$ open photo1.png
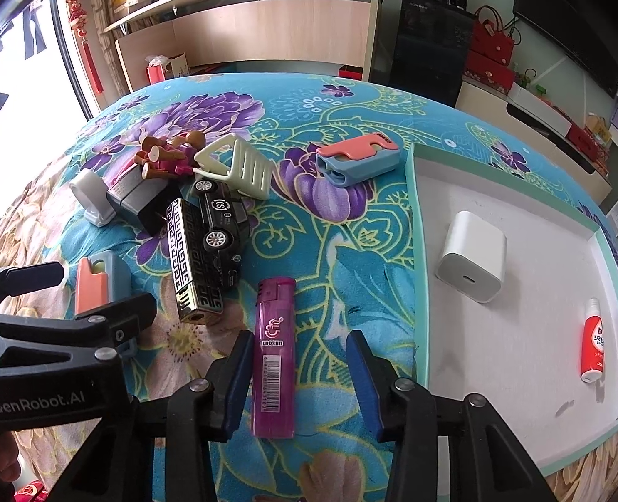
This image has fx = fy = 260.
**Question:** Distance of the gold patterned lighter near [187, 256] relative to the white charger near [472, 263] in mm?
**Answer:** 151 millimetres.

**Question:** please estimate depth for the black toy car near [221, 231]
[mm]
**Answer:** 123 millimetres.

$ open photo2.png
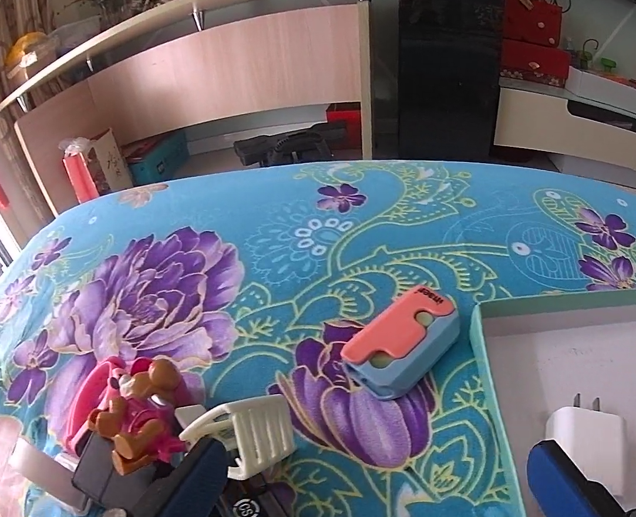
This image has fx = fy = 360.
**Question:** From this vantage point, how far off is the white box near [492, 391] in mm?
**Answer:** 140 millimetres.

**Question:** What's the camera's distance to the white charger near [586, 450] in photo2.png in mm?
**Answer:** 106 millimetres.

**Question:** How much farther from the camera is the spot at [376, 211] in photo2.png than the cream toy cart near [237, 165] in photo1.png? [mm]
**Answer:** 161 millimetres.

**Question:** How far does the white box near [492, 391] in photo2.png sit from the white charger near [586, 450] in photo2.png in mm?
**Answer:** 53 millimetres.

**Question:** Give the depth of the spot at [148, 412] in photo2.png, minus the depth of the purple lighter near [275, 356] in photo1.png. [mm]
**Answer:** 42 millimetres.

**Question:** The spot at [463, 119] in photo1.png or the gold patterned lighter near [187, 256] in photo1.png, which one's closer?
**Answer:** The gold patterned lighter near [187, 256] in photo1.png.

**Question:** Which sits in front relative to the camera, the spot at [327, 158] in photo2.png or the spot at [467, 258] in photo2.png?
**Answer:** The spot at [467, 258] in photo2.png.

